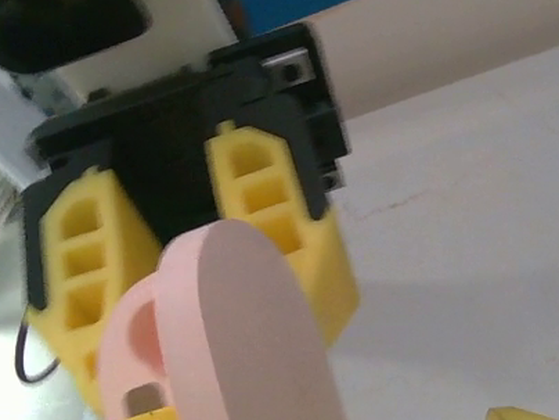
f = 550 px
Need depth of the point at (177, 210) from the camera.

0.186 m

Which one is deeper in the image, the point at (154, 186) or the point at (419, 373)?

The point at (419, 373)

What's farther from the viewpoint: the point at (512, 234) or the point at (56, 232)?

The point at (512, 234)

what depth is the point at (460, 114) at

0.644 m

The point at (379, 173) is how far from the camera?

0.623 m

